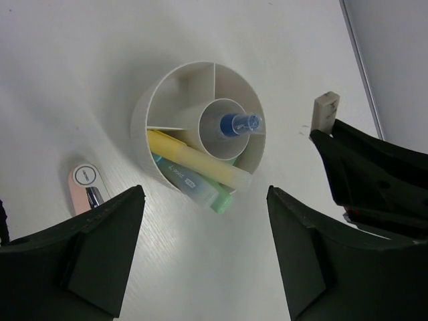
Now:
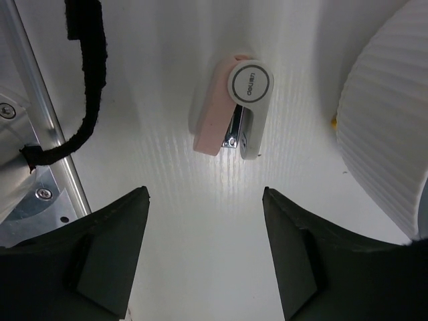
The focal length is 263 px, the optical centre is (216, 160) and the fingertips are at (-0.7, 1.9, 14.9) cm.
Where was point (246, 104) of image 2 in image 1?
[89, 185]
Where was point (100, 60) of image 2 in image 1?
out of view
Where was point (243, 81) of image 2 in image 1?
[81, 176]
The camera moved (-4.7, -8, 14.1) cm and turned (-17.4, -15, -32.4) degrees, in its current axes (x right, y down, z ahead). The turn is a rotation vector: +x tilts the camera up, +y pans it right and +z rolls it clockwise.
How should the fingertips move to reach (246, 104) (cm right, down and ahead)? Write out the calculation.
Match in image 1: (89, 185)
Lens distortion: small
Corrected for the turn = (89, 185) rotated by (17.4, 15, 32.4) degrees = (187, 57)
Disparity in x = 187 - 246 = -59 px
Pixels from centre = 187 - 216 = -29 px
Depth = (focal length * move right - pixels from centre * move ahead) / disparity = (263 * (-4.7) - (-29) * 14.1) / (-59) = (-1236.1 - (-408.9)) / (-59) = -827.2 / (-59) = 14.0 cm
Right of the camera = (x - centre x) * depth / focal length = (246 - 216) * 14.0 / 263 = 1.6 cm
Down from the camera = (y - centre y) * depth / focal length = (104 - 160) * 14.0 / 263 = -3.0 cm
Offset = (right, down, depth) - fingertips = (1.6, -3.0, 14.0) - (-0.7, 1.9, 14.9) = (2.3, -4.9, -0.9) cm
Would the fingertips close on that exact spot? no
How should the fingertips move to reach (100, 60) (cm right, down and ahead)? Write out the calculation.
Match in image 1: out of view, so can't triangulate
Estimated depth ≈ 13.2 cm
Right of the camera = (x - centre x) * depth / focal length = (100 - 216) * 13.2 / 263 = -5.8 cm
Down from the camera = (y - centre y) * depth / focal length = (60 - 160) * 13.2 / 263 = -5.0 cm
Offset = (right, down, depth) - fingertips = (-5.8, -5.0, 13.2) - (-0.7, 1.9, 14.9) = (-5.1, -6.9, -1.7) cm
Would the fingertips close on that exact spot? no
